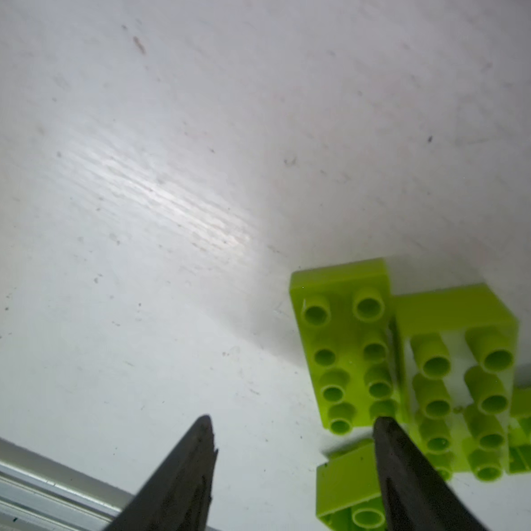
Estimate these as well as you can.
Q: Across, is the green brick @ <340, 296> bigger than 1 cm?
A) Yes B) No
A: A
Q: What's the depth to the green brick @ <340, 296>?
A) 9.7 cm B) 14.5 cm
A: A
